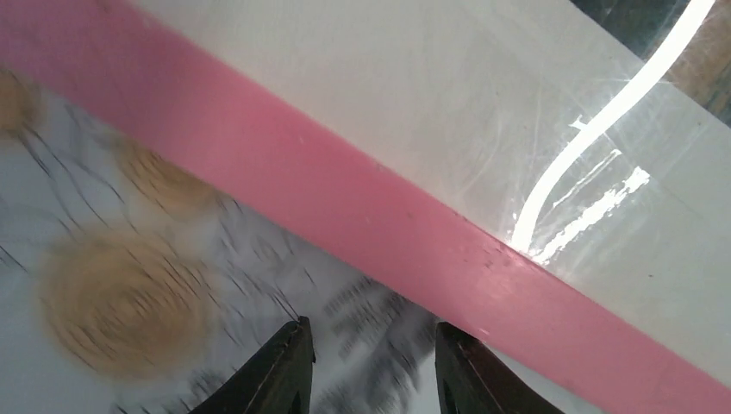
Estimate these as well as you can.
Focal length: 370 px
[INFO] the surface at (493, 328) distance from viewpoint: 9.7 centimeters.
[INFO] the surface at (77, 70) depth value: 8.1 centimeters.
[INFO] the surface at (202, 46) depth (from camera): 8.6 centimeters.
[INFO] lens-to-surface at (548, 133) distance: 9.6 centimeters.
